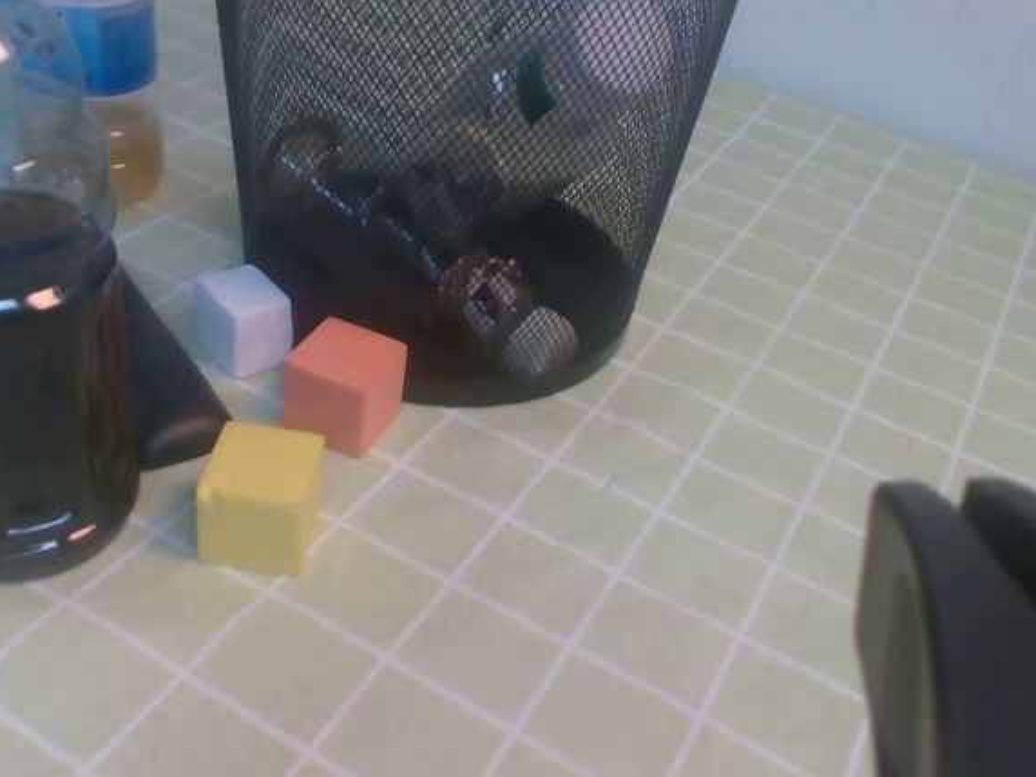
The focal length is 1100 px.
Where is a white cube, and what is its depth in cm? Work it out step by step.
Position in the image: (241, 306)
Opposite edges: (231, 268), (255, 372)
Apparent size = √((255 − 231)² + (372 − 268)²) = 107 px
Physical size ≈ 4.6 cm
Depth = focal length × physical size / apparent size = 1100 × 4.6 / 107 = 47.3 cm
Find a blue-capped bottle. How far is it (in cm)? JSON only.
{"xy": [51, 446], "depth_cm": 34.4}
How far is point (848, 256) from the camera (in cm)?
64.1
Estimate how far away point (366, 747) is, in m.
0.342
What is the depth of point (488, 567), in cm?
40.7
